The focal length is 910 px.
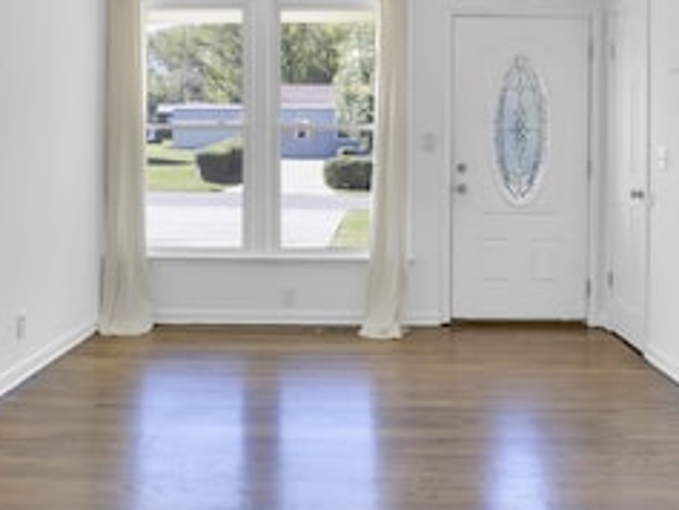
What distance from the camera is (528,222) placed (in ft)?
20.8

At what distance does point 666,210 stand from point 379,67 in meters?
2.14

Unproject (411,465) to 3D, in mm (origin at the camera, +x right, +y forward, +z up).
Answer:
(285, 3634, -804)

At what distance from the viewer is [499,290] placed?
21.0 feet

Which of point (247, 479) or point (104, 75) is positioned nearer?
point (247, 479)

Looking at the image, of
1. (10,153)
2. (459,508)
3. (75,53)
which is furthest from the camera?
(75,53)

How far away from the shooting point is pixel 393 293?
6180mm

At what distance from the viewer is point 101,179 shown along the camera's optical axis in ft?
20.3

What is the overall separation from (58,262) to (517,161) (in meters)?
3.10

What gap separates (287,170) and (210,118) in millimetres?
652

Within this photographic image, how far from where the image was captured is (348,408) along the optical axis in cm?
442

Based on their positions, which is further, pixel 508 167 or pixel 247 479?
pixel 508 167

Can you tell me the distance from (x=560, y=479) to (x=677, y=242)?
77.2 inches

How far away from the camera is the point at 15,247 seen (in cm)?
477

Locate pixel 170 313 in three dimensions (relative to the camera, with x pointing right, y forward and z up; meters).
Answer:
(-1.16, 6.42, -0.38)

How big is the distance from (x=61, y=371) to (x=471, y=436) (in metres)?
2.41

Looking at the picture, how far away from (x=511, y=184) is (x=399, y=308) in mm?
1170

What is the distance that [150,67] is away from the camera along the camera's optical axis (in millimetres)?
6305

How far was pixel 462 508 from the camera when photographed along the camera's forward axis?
126 inches

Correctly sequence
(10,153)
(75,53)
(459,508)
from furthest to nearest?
(75,53) → (10,153) → (459,508)

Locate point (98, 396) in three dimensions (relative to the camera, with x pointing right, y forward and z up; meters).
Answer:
(-1.18, 4.64, -0.68)

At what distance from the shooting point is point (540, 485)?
3402 millimetres

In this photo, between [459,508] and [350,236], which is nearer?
[459,508]
